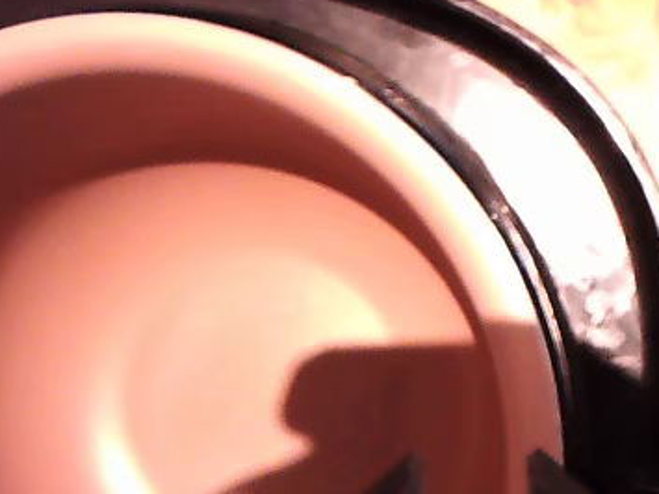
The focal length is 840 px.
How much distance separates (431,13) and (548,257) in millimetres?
54

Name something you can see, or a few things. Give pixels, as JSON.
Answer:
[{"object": "pot", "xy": [175, 379]}]

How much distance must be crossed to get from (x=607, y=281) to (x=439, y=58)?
2.21 inches

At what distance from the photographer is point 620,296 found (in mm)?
160

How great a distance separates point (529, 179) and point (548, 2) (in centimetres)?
18.3

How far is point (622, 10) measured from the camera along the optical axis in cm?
31.8

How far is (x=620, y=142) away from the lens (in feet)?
0.530

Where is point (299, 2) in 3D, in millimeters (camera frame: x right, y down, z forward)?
(-6, -50, 176)

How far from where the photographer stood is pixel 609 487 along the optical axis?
6.21 inches

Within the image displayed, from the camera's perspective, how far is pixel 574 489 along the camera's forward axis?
0.362 ft

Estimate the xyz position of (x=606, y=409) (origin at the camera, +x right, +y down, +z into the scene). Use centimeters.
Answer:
(5.4, 3.2, 15.9)

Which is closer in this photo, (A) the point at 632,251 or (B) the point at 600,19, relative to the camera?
(A) the point at 632,251

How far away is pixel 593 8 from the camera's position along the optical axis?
0.320 meters

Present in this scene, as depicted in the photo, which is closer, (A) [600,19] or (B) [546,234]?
(B) [546,234]

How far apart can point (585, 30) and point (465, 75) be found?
0.573 ft

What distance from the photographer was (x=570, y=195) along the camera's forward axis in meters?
0.163

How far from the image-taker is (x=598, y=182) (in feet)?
0.534
